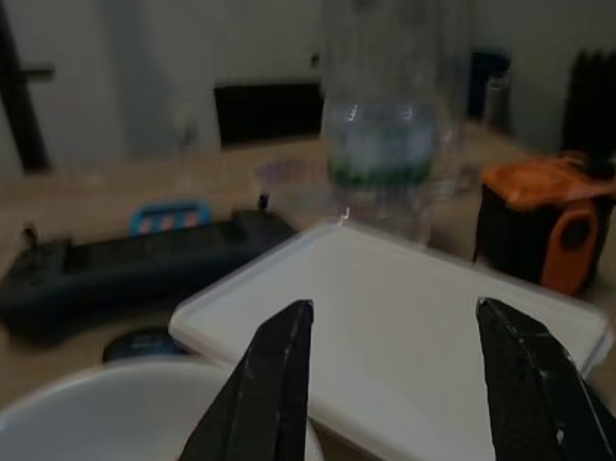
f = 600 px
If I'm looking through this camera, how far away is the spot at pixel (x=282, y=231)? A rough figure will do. 460 millimetres
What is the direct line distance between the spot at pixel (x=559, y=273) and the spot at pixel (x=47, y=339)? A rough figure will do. 332 millimetres
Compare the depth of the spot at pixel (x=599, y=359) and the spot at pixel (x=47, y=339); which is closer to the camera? The spot at pixel (x=599, y=359)
